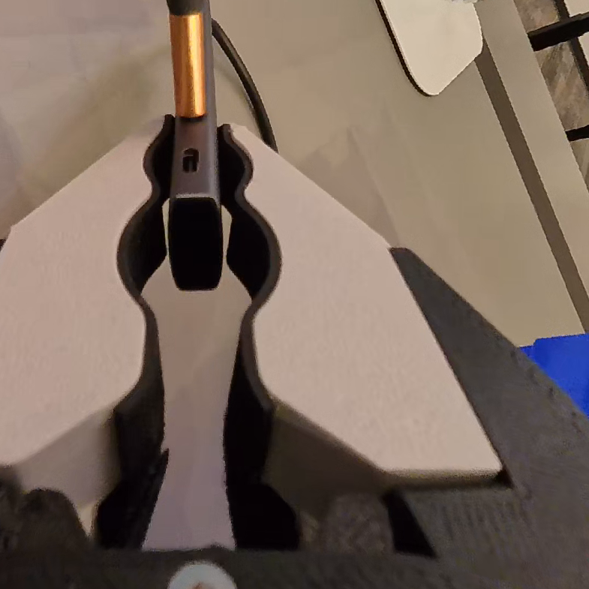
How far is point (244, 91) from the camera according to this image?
238 millimetres

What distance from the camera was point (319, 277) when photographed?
3.59 inches

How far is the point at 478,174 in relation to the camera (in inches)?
17.19

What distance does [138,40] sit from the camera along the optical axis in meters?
0.19

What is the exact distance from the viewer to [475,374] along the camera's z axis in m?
0.08

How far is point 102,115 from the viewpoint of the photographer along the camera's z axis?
0.18m

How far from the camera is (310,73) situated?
0.918 feet

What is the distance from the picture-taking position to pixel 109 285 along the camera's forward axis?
0.275ft
